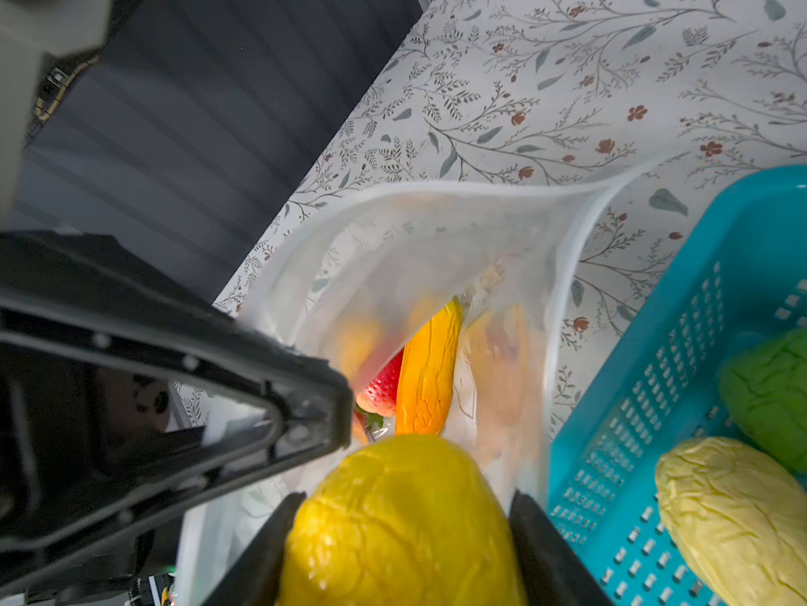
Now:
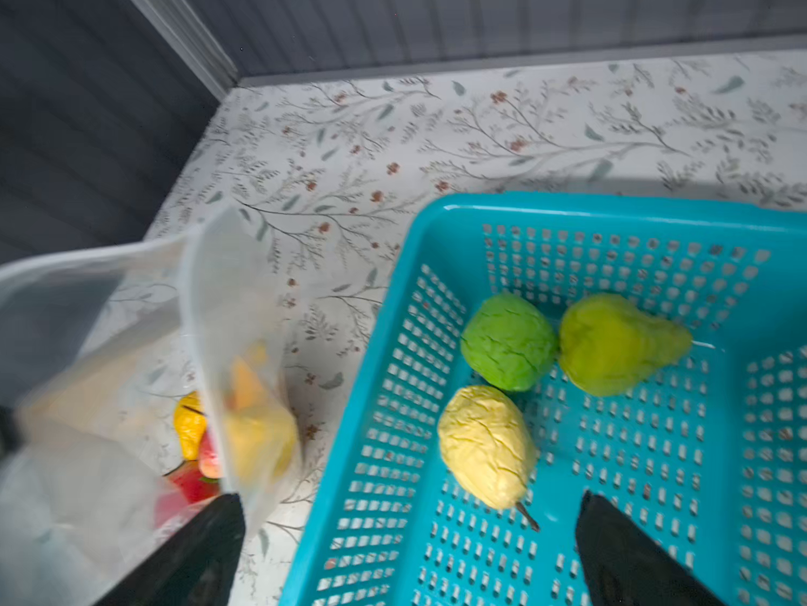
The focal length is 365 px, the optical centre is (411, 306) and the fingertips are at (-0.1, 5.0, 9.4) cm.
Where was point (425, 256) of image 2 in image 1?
[724, 248]
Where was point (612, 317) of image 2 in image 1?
out of view
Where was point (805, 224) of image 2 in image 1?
out of view
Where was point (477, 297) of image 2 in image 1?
[744, 316]
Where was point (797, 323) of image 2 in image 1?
out of view
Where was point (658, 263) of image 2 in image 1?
out of view
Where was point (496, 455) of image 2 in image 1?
[778, 562]
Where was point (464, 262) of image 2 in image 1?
[759, 266]
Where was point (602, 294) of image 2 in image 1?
out of view
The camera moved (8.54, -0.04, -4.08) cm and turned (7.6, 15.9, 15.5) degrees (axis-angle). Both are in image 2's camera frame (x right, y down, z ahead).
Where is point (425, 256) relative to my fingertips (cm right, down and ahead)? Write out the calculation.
Match in image 1: (724, 248)
Lens distortion: small
With the camera's turn undone = (724, 248) rotated by (-7.6, -15.9, -15.5) degrees = (560, 247)
Disparity in x = 560 − 425 = 135 px
Pixels from centre = 560 − 411 = 149 px
Depth = (focal length × move right − pixels from centre × move ahead) ÷ disparity = (365 × 8.54 − 149 × (-4.08)) ÷ 135 = (3117.1 − (-607.92)) ÷ 135 = 3725.02 ÷ 135 = 27.6 cm
Right of the camera ≈ 1.1 cm
Down from the camera ≈ -3.6 cm
Offset = (right, down, depth) − fingertips = (1.1, -3.6, 27.6) − (-0.1, 5.0, 9.4) = (1.2, -8.6, 18.2) cm
Between the fingers? no
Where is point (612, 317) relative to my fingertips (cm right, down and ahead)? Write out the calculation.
Match in image 1: out of view, so can't triangulate
Depth ≈ 23.7 cm
Right of the camera = (x − centre x) × depth ÷ focal length = (612 − 411) × 23.7 ÷ 365 = 13.1 cm
Down from the camera = (y − centre y) × depth ÷ focal length = (317 − 306) × 23.7 ÷ 365 = 0.7 cm
Offset = (right, down, depth) − fingertips = (13.1, 0.7, 23.7) − (-0.1, 5.0, 9.4) = (13.2, -4.3, 14.3) cm
Between the fingers? no
